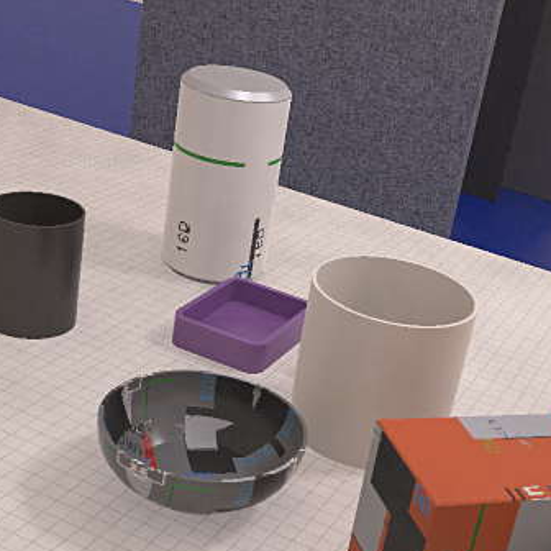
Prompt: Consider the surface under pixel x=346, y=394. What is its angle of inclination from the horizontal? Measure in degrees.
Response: 89

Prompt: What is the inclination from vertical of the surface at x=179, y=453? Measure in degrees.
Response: 90

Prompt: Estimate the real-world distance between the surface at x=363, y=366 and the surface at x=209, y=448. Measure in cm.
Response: 7.9

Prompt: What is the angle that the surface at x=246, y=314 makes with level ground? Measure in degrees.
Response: 1

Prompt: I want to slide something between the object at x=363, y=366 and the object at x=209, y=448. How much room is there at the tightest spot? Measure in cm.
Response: 2.3

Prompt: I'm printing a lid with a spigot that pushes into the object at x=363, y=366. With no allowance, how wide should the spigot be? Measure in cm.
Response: 7.7

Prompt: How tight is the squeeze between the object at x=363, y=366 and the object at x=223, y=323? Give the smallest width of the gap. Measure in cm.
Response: 2.9

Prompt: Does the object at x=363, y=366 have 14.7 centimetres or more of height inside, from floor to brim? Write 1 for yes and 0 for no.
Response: 0

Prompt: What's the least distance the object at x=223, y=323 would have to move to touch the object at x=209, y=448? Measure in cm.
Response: 6.9

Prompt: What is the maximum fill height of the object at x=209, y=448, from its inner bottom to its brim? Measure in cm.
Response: 2.7

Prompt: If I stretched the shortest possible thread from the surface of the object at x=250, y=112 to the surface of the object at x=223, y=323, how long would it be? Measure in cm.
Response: 2.2

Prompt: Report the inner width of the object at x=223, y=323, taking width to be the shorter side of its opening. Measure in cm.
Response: 4.9

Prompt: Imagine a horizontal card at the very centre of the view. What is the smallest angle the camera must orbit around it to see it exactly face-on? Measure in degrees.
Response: 67

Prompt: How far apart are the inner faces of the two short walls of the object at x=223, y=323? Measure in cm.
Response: 6.5

